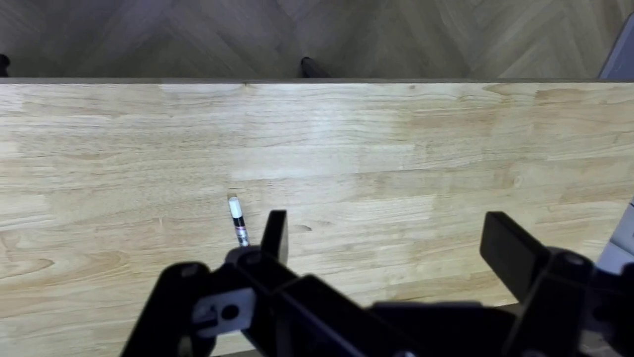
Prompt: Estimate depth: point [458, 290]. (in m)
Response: 0.763

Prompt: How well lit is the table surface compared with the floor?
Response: The table surface is brightly lit, while the floor looks darker.

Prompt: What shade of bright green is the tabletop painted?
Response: It isn't green; it's light wood.

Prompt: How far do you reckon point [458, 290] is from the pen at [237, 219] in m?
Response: 0.503

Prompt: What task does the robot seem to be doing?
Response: Possibly reaching for a marker on a table.

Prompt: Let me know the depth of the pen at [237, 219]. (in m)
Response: 0.532

